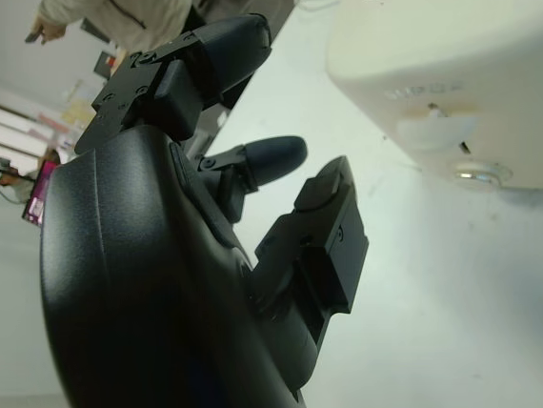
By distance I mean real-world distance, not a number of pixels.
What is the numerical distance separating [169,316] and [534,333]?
0.221 meters

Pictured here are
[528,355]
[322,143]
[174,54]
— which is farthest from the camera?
[322,143]

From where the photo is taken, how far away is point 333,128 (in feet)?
1.123

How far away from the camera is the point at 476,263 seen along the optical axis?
20.3cm

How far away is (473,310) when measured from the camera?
19.5cm

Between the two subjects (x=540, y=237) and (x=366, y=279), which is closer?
(x=540, y=237)

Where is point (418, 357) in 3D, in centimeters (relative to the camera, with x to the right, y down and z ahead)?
(10.6, 11.1, 20.9)

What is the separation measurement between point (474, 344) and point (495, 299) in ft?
0.106

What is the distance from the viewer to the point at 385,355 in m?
0.224

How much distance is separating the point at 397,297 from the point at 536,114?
0.158m

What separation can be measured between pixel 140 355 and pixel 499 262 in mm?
230

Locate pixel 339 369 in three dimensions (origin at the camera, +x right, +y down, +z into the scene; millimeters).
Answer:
(58, 142, 246)

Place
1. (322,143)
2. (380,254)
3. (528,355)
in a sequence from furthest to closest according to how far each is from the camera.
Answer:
(322,143), (380,254), (528,355)

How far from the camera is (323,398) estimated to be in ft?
0.811

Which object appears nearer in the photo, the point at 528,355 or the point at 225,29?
the point at 225,29

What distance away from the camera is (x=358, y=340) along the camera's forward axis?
0.794 ft

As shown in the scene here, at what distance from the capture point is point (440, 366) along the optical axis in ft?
0.649

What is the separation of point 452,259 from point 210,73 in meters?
0.211

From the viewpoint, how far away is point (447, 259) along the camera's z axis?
0.216m

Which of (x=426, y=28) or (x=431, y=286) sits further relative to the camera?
(x=431, y=286)

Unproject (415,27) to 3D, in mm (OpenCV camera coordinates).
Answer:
(63, -77, 123)

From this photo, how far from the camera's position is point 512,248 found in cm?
19.1
